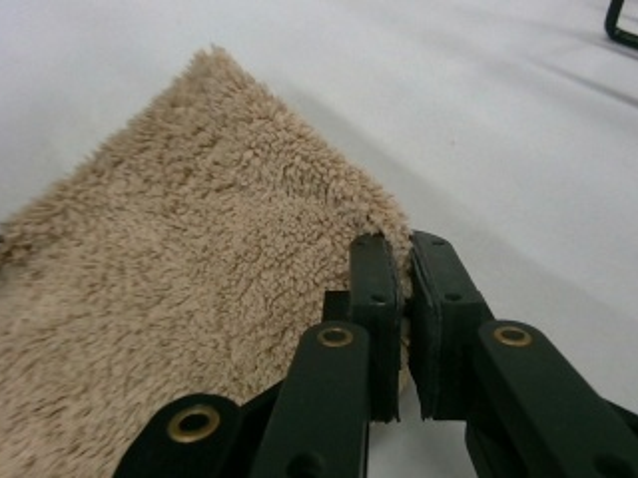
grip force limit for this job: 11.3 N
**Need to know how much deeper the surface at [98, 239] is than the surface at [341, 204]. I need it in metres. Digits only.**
0.028

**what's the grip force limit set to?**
11.3 N

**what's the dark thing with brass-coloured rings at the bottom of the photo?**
it's the robot's gripper.

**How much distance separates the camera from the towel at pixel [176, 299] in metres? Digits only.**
0.118

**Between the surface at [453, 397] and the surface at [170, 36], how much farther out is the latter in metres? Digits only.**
0.149

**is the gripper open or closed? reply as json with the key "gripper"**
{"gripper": "closed"}

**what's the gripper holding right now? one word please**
towel

